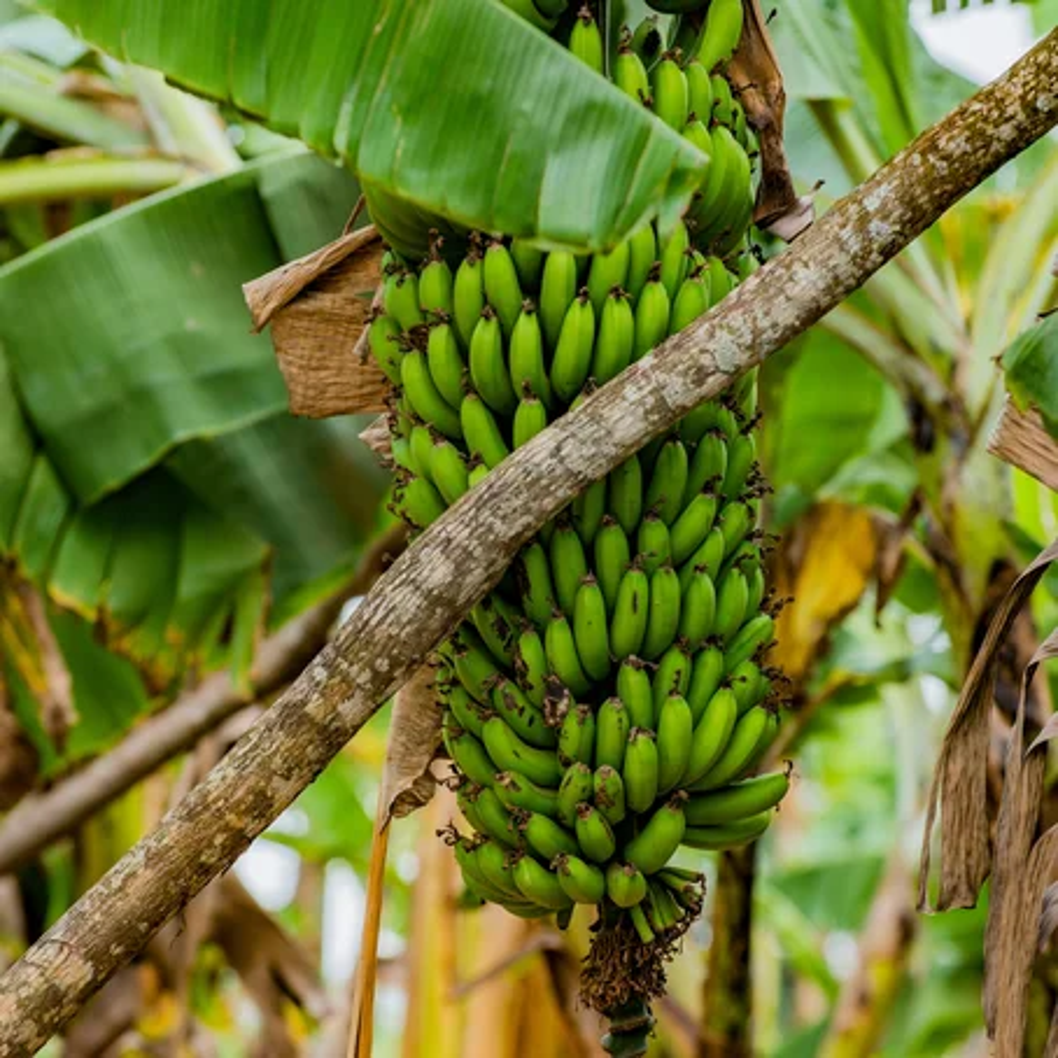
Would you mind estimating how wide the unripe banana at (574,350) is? Best guess: 0.04 m.
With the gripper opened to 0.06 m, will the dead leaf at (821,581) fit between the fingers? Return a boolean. False
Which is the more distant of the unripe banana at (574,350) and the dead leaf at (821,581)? The dead leaf is more distant.
